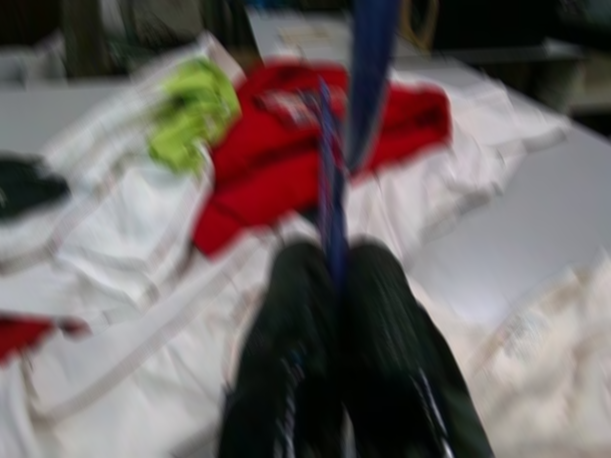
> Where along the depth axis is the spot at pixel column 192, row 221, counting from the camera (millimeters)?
around 255 millimetres
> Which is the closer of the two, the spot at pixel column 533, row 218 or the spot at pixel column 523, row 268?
the spot at pixel column 523, row 268
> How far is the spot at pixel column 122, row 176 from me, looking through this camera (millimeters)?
around 275 millimetres
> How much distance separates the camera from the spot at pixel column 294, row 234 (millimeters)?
around 266 millimetres
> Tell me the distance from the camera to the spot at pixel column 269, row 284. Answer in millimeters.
around 77 millimetres
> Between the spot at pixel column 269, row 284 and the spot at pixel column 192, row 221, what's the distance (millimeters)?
around 190 millimetres
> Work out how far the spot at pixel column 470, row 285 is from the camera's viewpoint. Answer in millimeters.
around 279 millimetres
